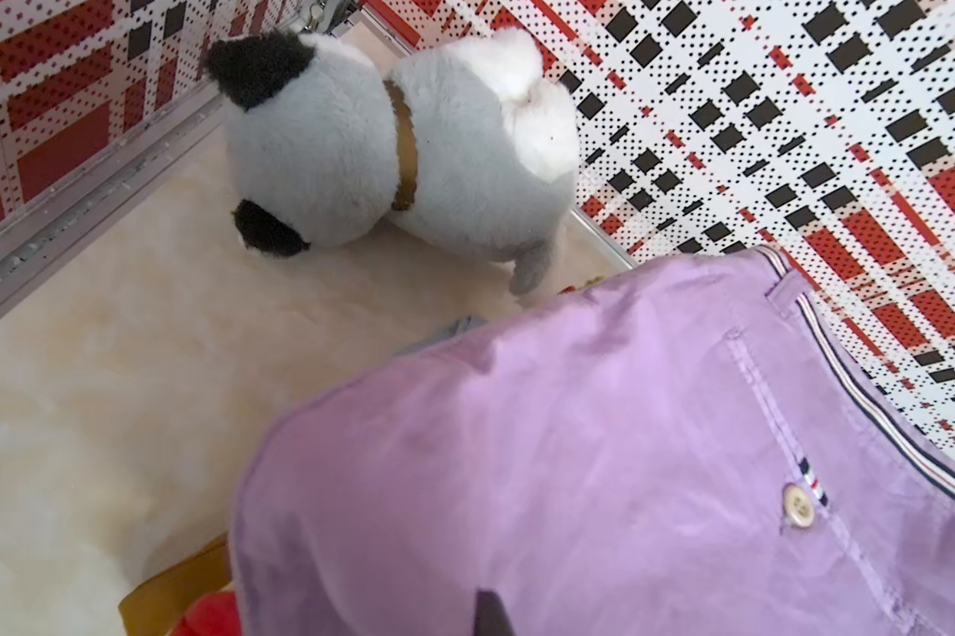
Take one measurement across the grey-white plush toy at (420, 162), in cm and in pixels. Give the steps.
Real size ~ 22.3 cm
Opposite edges: (231, 165), (577, 161)
Size in pixels = sqrt((577 - 231)**2 + (165 - 161)**2) = 346 px
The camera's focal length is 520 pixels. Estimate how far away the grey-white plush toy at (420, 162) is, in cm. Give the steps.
Depth = focal length * real size / size in pixels = 520 * 22.3 / 346 = 33.5 cm
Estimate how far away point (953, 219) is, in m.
0.455
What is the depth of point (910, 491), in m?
0.254
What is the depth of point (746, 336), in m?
0.230
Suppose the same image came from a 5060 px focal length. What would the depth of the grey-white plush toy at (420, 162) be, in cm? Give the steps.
Depth = focal length * real size / size in pixels = 5060 * 22.3 / 346 = 326.1 cm
